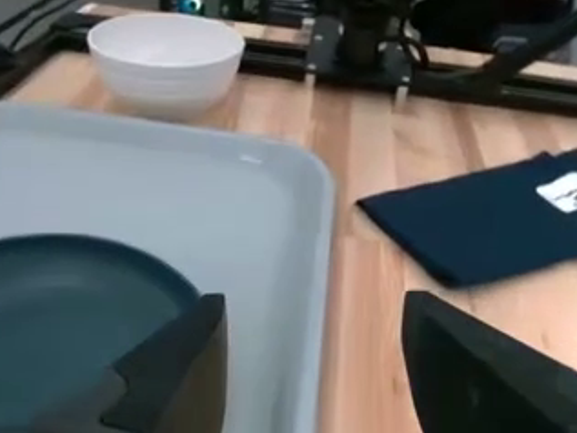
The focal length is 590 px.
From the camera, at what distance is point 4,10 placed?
10.670 ft

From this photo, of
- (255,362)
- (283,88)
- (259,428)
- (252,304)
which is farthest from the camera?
(283,88)

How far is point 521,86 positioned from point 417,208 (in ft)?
1.030

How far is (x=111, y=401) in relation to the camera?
0.214ft

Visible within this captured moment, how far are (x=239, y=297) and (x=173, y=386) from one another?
0.321 m

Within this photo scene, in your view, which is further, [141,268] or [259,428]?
[141,268]

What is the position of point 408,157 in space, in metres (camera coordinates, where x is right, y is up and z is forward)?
(0.115, 0.057, 0.574)

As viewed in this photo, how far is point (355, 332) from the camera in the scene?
1.227ft

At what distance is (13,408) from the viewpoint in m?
0.291

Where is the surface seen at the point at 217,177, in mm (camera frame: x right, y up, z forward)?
(-61, 33, 502)

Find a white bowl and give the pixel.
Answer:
(166, 57)

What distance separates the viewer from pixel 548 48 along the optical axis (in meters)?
0.655

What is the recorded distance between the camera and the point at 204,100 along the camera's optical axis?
56.3 centimetres

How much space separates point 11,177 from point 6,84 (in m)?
0.176

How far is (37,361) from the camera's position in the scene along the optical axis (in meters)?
0.315

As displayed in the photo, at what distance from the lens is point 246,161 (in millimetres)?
523

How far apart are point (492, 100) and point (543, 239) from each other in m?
0.275

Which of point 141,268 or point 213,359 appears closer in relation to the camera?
point 213,359
